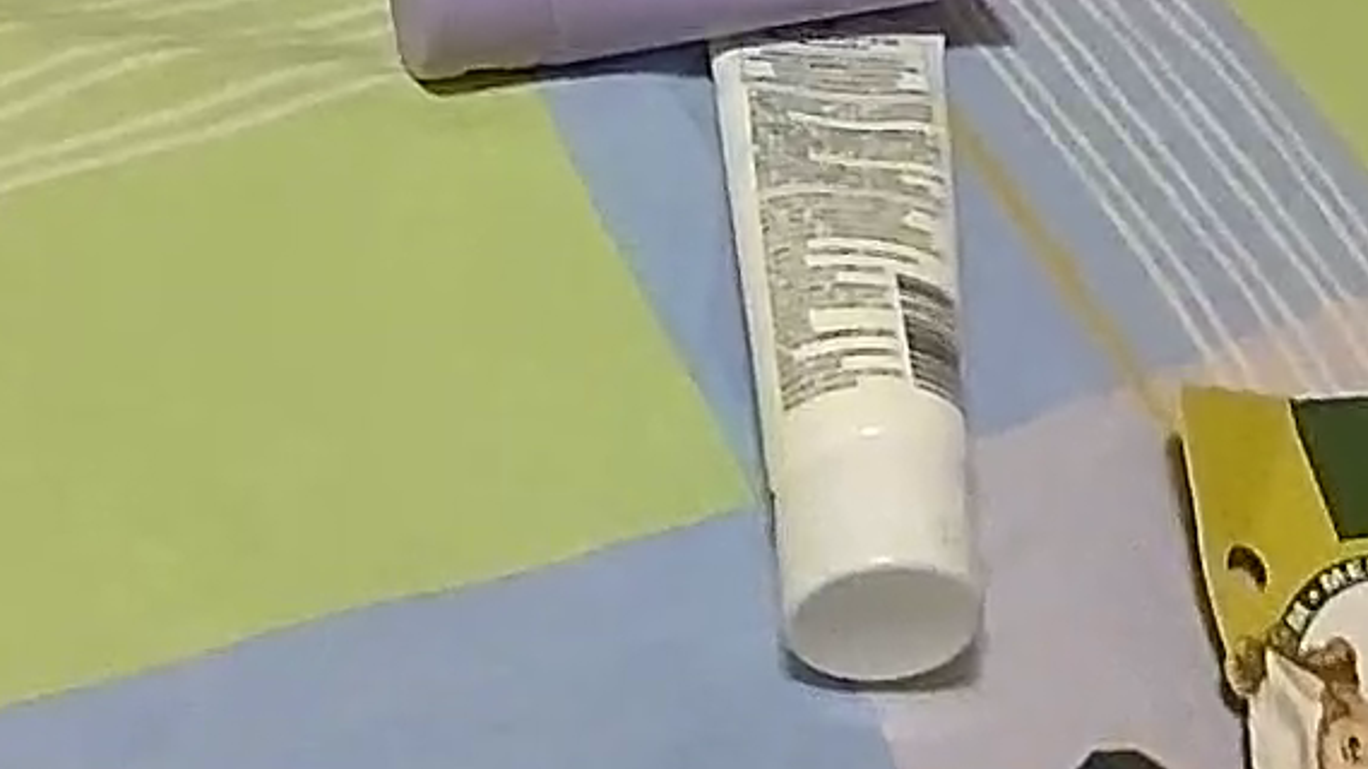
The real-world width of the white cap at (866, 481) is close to 2.6 centimeters.
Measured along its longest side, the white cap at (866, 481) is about 4.1 centimeters.
